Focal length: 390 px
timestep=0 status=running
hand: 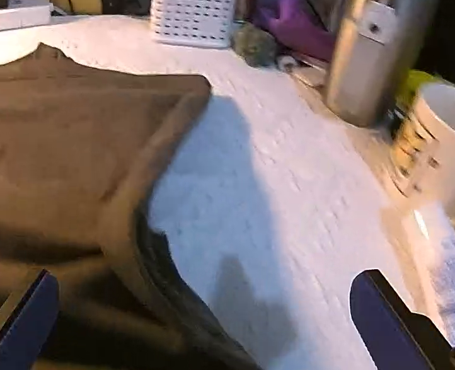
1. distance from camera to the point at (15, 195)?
21.3 cm.
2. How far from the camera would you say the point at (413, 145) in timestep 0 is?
25.6 cm.
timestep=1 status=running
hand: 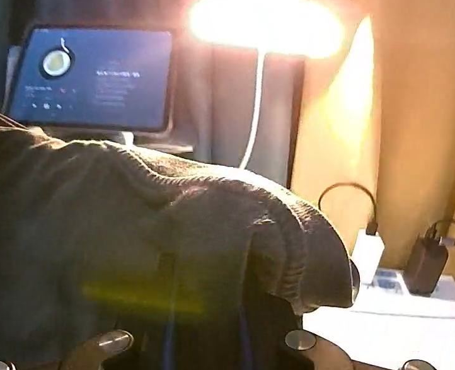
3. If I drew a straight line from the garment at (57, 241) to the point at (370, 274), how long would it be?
42.9 cm.
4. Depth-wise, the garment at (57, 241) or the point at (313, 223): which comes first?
The point at (313, 223).
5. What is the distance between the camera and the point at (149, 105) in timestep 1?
51.4 cm.
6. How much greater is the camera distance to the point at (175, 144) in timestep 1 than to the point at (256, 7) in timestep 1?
12.4 cm.
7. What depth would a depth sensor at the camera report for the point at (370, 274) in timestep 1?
47.7 cm.
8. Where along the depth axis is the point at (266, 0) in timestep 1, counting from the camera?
38.2 cm.
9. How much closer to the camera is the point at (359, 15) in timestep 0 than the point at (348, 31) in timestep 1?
9.9 cm.
